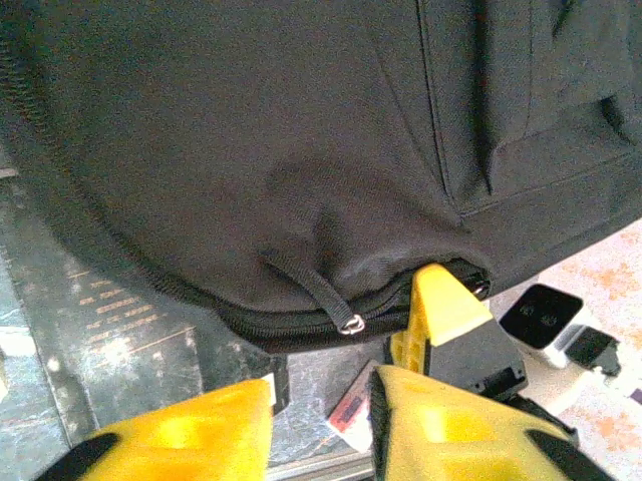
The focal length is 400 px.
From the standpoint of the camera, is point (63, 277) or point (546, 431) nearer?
point (546, 431)

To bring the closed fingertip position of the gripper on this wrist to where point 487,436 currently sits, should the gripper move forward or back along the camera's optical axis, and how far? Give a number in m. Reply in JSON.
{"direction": "back", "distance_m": 0.030}

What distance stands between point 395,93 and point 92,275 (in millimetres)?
173

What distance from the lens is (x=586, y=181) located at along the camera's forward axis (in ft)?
0.834

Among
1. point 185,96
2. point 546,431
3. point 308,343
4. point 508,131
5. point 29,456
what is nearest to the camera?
point 546,431

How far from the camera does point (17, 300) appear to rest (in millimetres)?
180

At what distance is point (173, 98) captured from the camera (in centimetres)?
14.4

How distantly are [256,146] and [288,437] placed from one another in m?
0.282

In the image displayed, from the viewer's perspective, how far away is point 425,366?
0.640 feet

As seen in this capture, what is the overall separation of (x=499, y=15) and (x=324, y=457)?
390 millimetres

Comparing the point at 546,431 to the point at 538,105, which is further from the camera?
the point at 538,105

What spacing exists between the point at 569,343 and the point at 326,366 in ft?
0.641

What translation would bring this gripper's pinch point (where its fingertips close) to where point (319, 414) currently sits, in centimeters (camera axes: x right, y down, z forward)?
(0.2, 12.7, 27.3)

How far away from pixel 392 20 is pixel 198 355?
216mm

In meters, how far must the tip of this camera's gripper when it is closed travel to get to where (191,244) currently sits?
0.083

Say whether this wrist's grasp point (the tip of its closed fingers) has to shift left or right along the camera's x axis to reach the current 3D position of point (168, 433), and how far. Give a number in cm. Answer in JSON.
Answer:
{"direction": "left", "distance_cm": 2.7}

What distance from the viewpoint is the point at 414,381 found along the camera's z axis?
83 millimetres

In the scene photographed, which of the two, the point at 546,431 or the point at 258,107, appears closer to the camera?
the point at 546,431

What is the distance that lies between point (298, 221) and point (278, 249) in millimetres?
15

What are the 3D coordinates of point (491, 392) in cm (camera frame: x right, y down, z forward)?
(9.4, 8.1, 21.1)

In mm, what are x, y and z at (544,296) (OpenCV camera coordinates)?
(147, 35, 253)

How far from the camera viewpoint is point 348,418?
36.8cm

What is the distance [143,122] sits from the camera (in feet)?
0.463

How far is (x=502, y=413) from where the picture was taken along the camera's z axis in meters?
0.068

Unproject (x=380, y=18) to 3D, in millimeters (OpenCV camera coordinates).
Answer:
(28, -97, 170)

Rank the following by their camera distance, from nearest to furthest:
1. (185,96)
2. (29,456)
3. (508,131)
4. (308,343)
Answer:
(185,96) → (308,343) → (508,131) → (29,456)

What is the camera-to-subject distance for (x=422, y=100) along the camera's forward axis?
0.192 m
